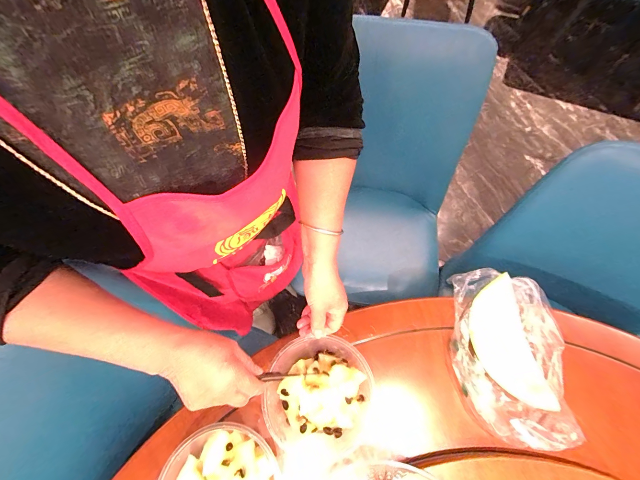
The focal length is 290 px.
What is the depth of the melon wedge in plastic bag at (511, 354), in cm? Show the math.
Edges: (488, 268), (528, 448)
Actual span ≈ 31.1 cm
Span in pixels = √((528 - 488)² + (448 - 268)²) = 184 px
Depth = focal length · actual span / span in pixels = 290 · 31.1 / 184 = 49.0 cm
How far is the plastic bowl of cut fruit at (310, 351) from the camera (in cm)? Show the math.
Edges: (315, 338), (315, 461)
Actual span ≈ 19.8 cm
Span in pixels = 461 - 338 = 123 px
Depth = focal length · actual span / span in pixels = 290 · 19.8 / 123 = 46.7 cm
